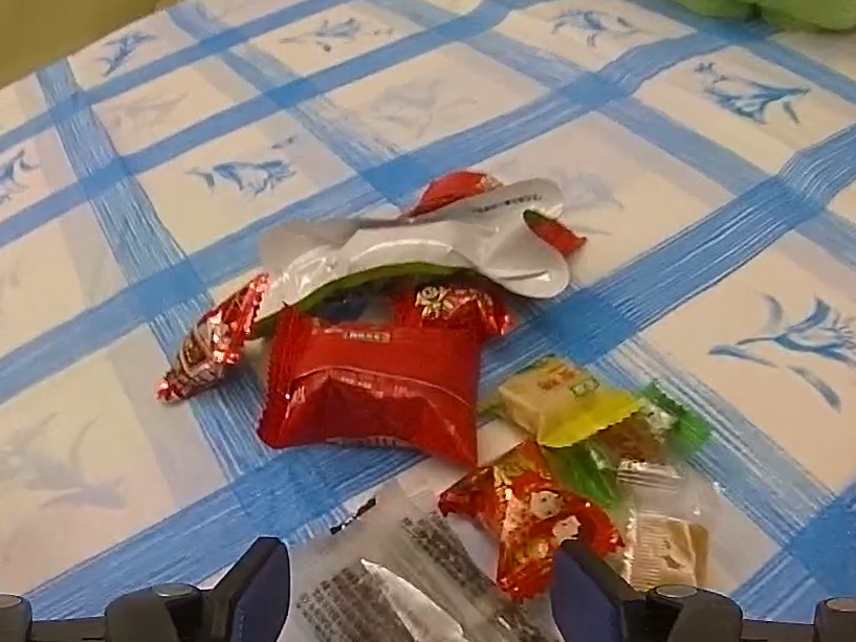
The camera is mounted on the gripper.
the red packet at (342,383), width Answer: ~35 millimetres
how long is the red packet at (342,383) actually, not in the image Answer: ~61 millimetres
